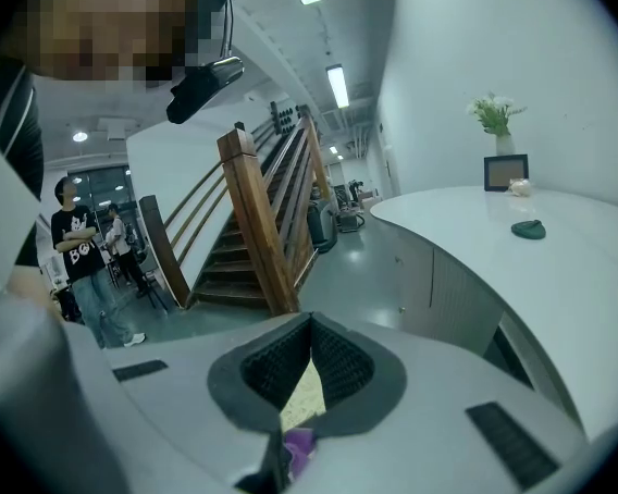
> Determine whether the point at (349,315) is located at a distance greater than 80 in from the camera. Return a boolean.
false
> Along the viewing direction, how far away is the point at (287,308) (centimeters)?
104 cm.
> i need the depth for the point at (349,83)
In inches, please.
76 in, roughly.
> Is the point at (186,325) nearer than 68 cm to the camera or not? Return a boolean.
false
